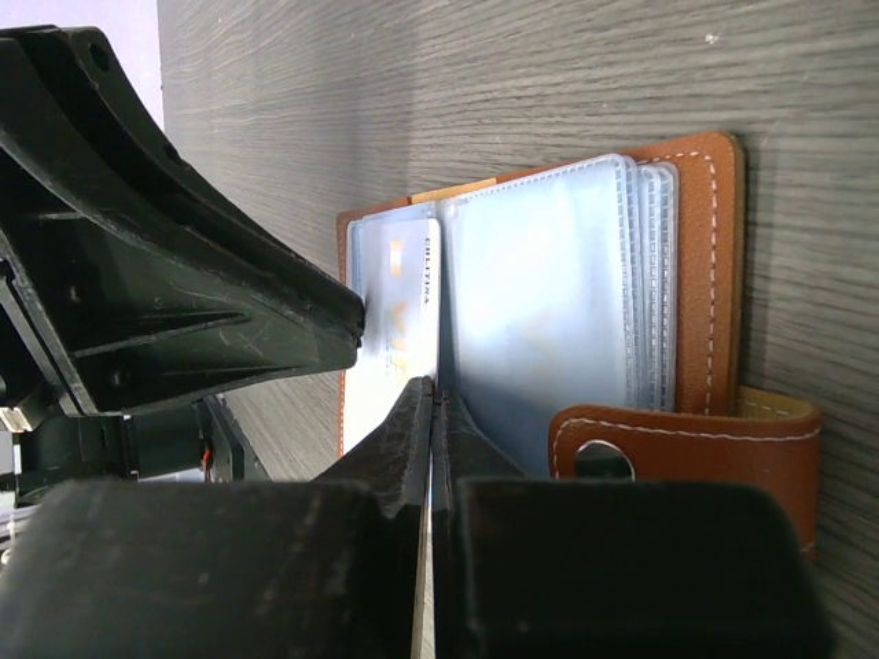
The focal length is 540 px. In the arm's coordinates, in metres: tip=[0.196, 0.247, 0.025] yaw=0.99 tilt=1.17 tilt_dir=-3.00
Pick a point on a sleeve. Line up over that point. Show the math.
Sleeve: pixel (537, 316)
Going straight down, the gripper lands at: (468, 388)
Offset right in the picture ≈ 0.035 m
Offset up in the picture ≈ 0.024 m
Picture right, in the arm's axes = (cos(yaw), sin(yaw)) = (cos(0.99), sin(0.99)) = (0.549, 0.836)
Picture up, in the arm's axes = (-sin(yaw), cos(yaw)) = (-0.836, 0.549)
Move = offset right * picture right + offset up * picture up = 0.035 * (0.549, 0.836) + 0.024 * (-0.836, 0.549) = (-0.001, 0.042) m
New position = tip + move = (0.196, 0.247) + (-0.001, 0.042) = (0.195, 0.289) m
Distance to move = sqrt((-0.001)^2 + 0.042^2) = 0.042 m
Lined up before moving (within 0.02 m)? 0.042 >= 0.02, so no
